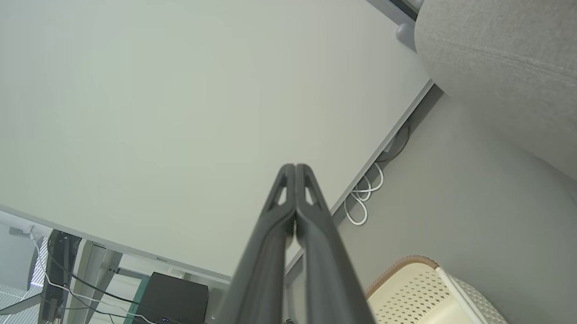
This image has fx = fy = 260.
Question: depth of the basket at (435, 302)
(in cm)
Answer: 47.7

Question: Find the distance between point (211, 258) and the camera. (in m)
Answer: 0.904

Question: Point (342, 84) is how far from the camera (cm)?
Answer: 65.3

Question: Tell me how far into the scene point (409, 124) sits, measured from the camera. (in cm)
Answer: 79.2

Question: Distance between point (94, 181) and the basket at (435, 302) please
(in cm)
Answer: 88.4

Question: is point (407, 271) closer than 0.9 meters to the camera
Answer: yes

